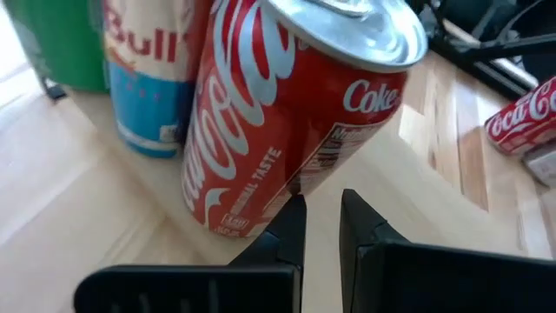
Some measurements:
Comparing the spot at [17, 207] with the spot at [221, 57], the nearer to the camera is the spot at [221, 57].
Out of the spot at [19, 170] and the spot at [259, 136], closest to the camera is the spot at [259, 136].
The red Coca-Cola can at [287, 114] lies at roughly 7.7 centimeters from the camera.
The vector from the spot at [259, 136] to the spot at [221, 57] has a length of 2.5 centimeters.
